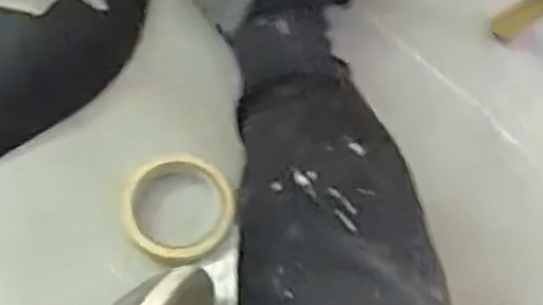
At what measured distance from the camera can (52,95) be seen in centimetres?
74.8

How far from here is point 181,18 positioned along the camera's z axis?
2.519 feet

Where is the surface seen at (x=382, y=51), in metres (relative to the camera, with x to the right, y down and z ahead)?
(0.103, -0.095, 0.813)

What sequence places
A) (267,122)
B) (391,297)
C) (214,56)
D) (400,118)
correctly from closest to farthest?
(391,297) → (267,122) → (214,56) → (400,118)

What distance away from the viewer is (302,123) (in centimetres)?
66.3

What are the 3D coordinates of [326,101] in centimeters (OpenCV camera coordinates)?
(4.2, -4.0, 66.5)

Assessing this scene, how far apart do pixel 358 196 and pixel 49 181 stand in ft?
0.896

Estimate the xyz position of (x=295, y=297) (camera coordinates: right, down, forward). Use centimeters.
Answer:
(1.6, 10.0, 57.4)

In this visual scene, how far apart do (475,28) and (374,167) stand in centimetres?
26.4

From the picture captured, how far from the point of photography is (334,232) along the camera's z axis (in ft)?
1.922

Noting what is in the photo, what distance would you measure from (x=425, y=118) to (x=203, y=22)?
0.235 meters

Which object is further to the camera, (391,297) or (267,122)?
(267,122)

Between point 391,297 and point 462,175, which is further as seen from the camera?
point 462,175

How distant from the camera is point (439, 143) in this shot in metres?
0.832

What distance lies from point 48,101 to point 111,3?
0.350 feet

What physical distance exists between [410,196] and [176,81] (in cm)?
25.0

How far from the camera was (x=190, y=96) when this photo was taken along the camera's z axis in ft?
2.431

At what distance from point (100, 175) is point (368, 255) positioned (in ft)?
0.863

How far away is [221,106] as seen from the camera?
731mm

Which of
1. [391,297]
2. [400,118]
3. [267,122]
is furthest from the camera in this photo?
[400,118]

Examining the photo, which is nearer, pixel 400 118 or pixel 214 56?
pixel 214 56

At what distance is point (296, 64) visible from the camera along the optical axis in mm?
693

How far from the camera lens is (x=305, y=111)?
0.668 m
